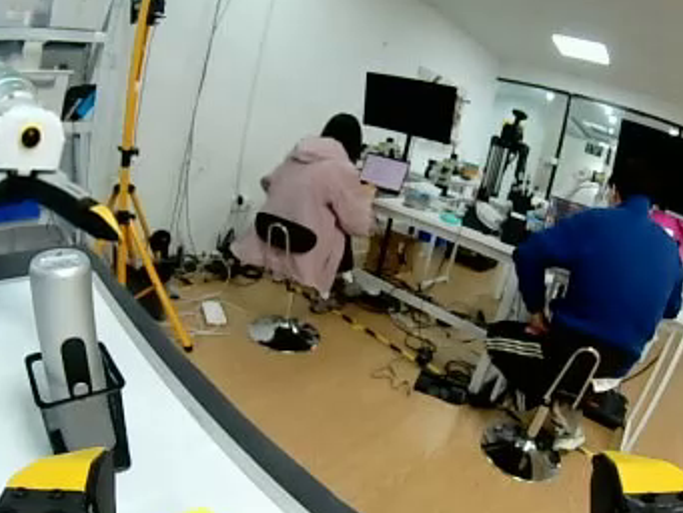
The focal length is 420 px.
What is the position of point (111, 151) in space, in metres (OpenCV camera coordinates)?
(-1.371, -0.638, 2.200)

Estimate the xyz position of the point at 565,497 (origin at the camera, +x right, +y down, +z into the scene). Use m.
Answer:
(0.866, 0.926, 1.269)

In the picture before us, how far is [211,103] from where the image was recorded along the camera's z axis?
264.9cm

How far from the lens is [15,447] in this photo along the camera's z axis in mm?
285

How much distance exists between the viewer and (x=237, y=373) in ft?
5.873

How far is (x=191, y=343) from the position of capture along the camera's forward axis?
6.197 feet

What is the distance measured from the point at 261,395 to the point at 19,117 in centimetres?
154.3

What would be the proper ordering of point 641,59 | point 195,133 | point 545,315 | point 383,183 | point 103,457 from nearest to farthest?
point 103,457 → point 545,315 → point 383,183 → point 195,133 → point 641,59

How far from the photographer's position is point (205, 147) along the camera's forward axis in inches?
107.56

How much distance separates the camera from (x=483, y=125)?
5435 mm

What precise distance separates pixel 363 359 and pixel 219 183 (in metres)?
1.646

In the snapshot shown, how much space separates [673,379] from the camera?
232.2 cm

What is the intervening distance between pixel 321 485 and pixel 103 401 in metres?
0.213

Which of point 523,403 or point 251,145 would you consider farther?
point 251,145

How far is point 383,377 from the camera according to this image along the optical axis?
196.1 cm

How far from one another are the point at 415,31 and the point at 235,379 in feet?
12.370

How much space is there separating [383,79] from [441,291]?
173.7 centimetres

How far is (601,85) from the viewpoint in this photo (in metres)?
4.564

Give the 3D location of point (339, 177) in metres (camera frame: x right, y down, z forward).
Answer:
(-0.010, -0.349, 1.846)

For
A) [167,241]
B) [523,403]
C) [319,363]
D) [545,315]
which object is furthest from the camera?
[167,241]

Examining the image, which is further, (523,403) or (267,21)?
(267,21)

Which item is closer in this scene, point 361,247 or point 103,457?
point 103,457

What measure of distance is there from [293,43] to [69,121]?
1.899m
